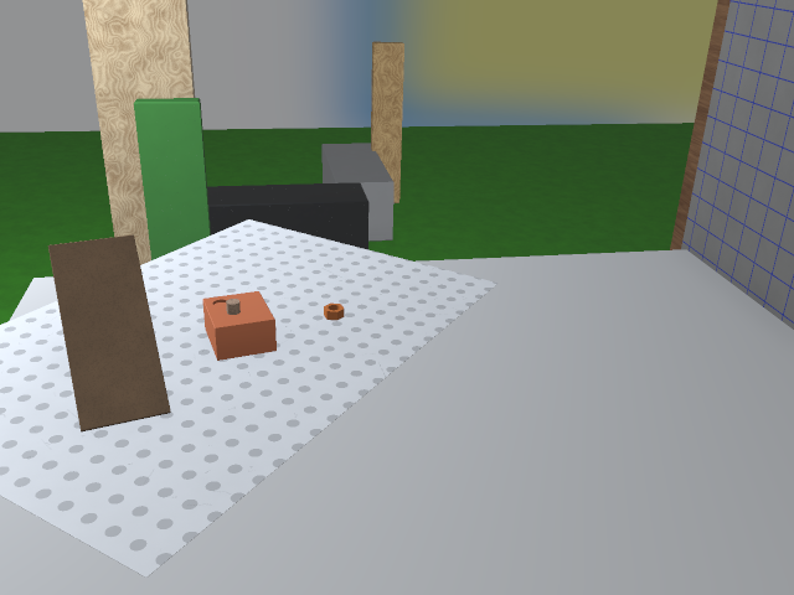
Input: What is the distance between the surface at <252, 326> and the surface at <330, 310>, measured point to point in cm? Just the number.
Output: 10
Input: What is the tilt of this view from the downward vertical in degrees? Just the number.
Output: 64
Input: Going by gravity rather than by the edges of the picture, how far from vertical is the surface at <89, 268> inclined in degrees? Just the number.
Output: 45
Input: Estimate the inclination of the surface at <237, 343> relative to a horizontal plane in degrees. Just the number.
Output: 90
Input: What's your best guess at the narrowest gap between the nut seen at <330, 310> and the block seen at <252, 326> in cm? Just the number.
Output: 6
